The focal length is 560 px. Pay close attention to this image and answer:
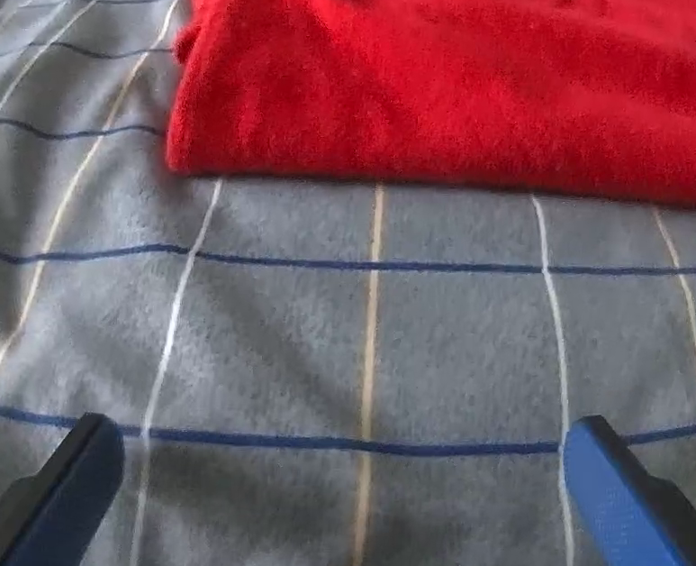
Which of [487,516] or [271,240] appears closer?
[487,516]

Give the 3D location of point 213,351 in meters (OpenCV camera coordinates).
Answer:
(-0.033, 0.017, 0.135)

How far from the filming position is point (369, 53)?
19.5 centimetres

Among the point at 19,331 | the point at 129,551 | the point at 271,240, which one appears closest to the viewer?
the point at 129,551

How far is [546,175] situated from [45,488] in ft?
0.550

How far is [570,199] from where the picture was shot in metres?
0.177

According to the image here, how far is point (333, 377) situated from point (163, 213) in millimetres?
72

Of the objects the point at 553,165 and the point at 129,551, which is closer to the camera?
the point at 129,551

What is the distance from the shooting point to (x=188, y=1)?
0.229m

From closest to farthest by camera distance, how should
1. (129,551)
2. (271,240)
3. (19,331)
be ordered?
1. (129,551)
2. (19,331)
3. (271,240)

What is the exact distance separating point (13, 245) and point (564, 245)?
17.0 cm

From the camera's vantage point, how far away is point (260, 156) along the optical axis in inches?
6.69

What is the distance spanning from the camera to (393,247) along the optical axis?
159 mm

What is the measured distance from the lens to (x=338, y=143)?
0.173m

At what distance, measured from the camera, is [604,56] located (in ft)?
0.694

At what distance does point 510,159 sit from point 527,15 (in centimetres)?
9.3

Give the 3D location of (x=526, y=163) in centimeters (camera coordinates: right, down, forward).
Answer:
(5.9, -3.9, 17.4)

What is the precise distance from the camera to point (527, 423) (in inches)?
5.25

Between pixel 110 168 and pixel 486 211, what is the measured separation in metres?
0.123

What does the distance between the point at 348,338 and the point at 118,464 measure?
65 millimetres

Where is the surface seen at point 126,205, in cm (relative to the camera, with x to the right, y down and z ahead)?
(-6.8, -2.3, 15.9)

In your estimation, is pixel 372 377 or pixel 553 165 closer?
pixel 372 377

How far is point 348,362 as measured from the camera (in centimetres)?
13.8
